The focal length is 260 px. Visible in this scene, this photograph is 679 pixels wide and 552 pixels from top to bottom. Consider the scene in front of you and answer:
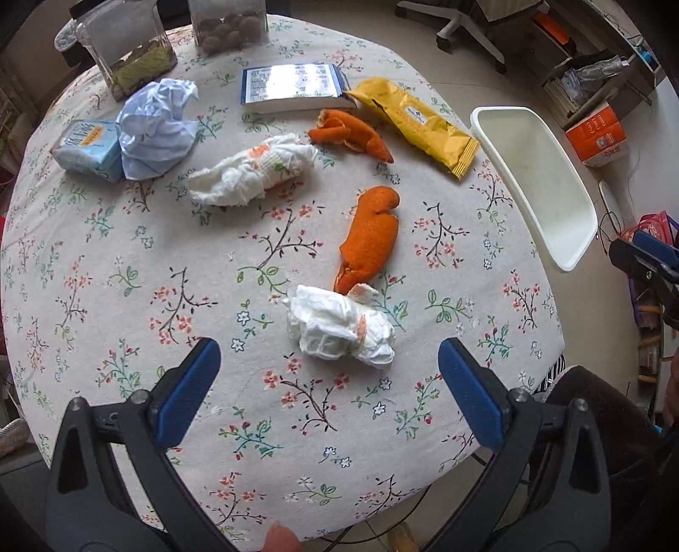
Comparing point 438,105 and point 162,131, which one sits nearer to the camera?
point 162,131

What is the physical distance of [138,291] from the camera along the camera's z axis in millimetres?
155

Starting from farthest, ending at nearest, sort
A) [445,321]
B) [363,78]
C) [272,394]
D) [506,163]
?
[506,163], [363,78], [445,321], [272,394]

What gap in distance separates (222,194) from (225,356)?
10.5cm

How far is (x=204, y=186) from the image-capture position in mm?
155

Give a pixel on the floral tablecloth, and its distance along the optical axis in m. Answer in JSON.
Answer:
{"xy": [127, 276], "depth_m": 0.155}

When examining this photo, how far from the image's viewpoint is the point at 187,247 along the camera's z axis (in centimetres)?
16.6

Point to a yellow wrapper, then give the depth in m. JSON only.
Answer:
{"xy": [418, 121], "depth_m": 0.209}

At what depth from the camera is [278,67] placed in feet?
0.636

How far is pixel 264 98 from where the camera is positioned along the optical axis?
0.183m

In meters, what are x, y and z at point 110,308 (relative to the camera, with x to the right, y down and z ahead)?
(-0.168, 0.032, 0.147)

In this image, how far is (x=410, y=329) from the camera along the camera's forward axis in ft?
0.560

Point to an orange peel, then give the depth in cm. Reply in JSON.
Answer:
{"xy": [371, 236], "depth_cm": 16.2}

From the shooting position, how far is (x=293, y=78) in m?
0.192

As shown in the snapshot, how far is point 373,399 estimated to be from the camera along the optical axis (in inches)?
6.18

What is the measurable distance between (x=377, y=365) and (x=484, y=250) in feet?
0.448

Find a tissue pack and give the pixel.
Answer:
(85,148)

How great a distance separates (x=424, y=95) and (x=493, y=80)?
0.963m

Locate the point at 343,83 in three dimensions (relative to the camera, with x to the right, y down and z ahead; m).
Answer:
(0.014, -0.172, 0.201)

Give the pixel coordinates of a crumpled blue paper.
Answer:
(158, 127)

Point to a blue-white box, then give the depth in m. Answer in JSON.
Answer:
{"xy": [293, 86], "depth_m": 0.190}

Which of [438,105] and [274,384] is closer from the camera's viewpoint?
[274,384]

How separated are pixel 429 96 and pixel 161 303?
0.324 m
